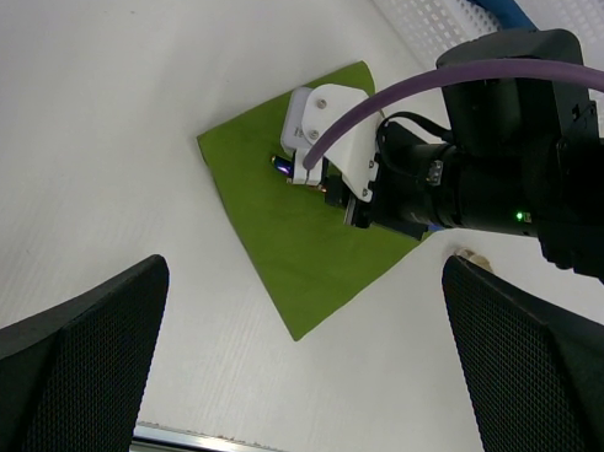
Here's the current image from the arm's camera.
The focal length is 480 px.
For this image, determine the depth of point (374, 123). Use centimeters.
32.4 centimeters

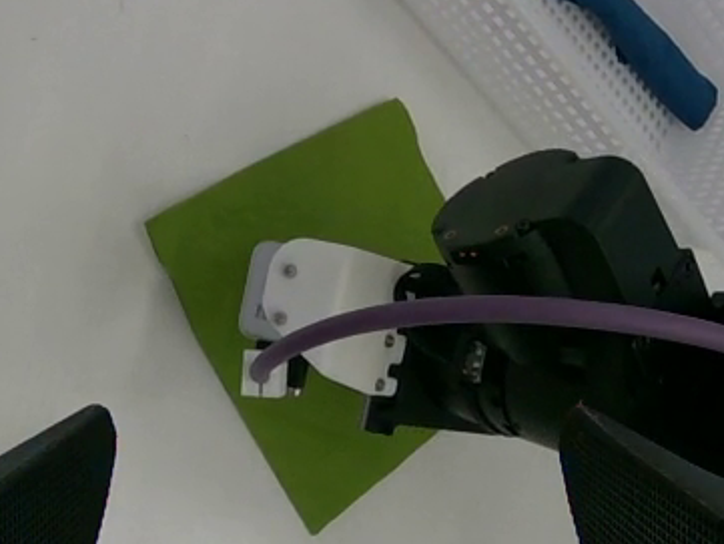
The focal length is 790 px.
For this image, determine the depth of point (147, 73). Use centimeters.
43.7 centimeters

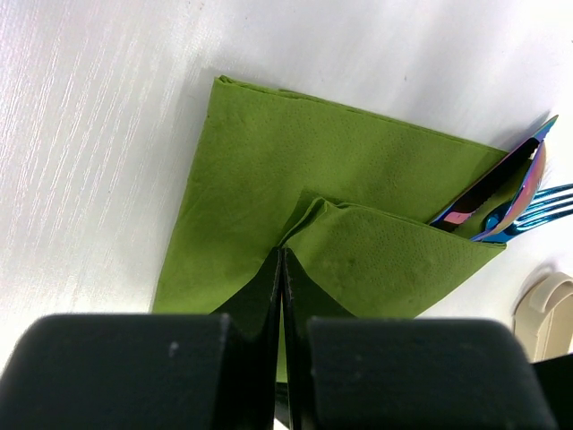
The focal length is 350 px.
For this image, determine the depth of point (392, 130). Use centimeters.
14.5 centimeters

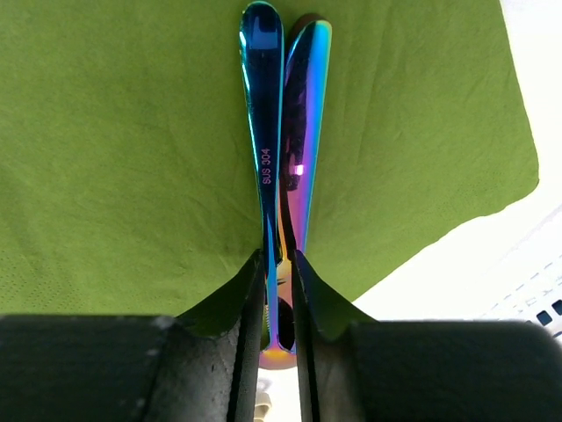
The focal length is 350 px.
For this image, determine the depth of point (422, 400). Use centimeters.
2.8 centimeters

